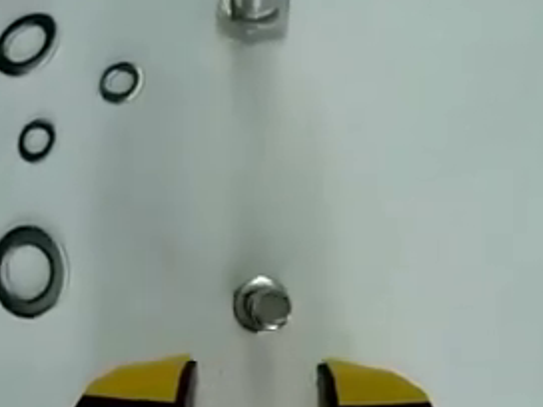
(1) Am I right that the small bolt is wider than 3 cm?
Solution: no
